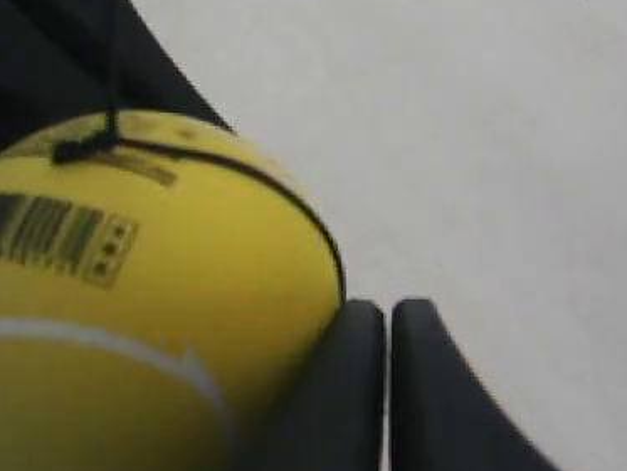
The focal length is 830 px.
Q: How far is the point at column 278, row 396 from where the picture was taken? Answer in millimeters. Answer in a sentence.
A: The point at column 278, row 396 appears at a camera distance of 108 millimeters.
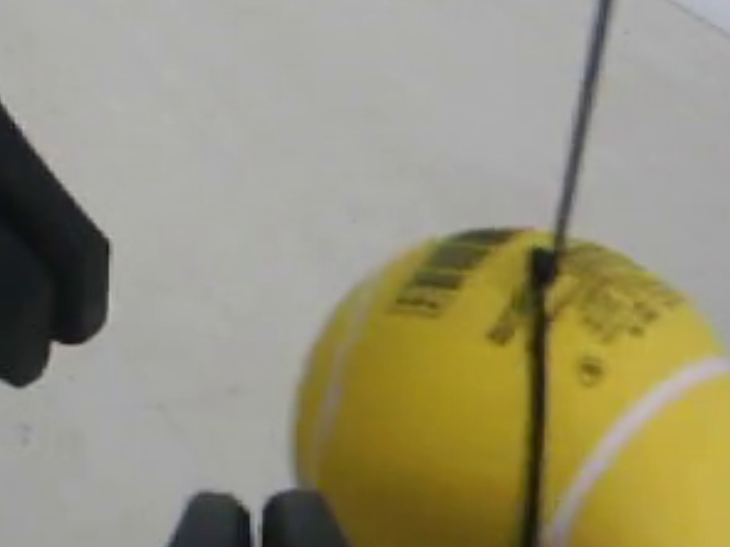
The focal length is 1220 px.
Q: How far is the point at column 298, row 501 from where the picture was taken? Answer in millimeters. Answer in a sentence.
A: The point at column 298, row 501 appears at a camera distance of 113 millimeters.
